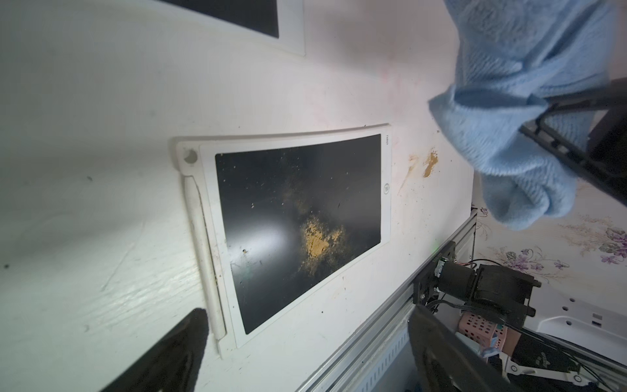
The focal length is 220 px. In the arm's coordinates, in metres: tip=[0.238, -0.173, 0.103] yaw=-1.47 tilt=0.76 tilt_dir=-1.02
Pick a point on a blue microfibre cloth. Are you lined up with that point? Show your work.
Blue microfibre cloth: pixel (536, 46)
Going straight down, the gripper lands at: (227, 247)
Gap right in the image ~ 0.101 m
Gap up in the image ~ 0.112 m
Image right, in the arm's axes = (cos(yaw), sin(yaw)) = (cos(-1.47), sin(-1.47)) = (0.101, -0.995)
Image up, in the arm's axes = (-sin(yaw), cos(yaw)) = (0.995, 0.101)
Move = gap right * image right + gap up * image up = 0.101 * (0.101, -0.995) + 0.112 * (0.995, 0.101) = (0.122, -0.089) m
New position = tip + move = (0.238, -0.173) + (0.122, -0.089) = (0.360, -0.262) m
Length of the move = sqrt(0.122**2 + (-0.089)**2) = 0.151 m
Lined up (within 0.02 m)? 0.151 >= 0.02, so no
